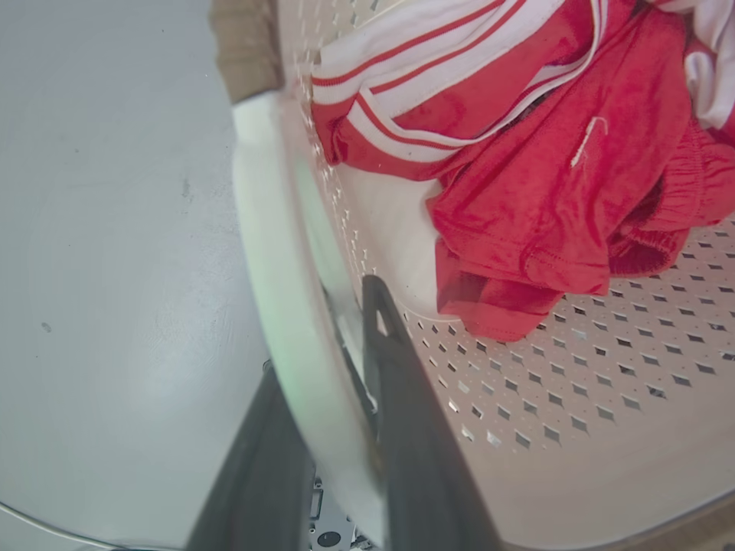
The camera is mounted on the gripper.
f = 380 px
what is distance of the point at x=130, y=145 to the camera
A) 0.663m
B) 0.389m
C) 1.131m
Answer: B
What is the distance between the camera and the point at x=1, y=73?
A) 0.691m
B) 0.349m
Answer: B
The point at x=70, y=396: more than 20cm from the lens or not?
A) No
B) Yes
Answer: B
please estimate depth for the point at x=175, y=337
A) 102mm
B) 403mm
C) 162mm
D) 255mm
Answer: B
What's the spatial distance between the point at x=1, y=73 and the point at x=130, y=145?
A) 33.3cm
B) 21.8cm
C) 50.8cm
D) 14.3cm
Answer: D
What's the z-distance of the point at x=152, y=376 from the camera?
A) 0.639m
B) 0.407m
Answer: B
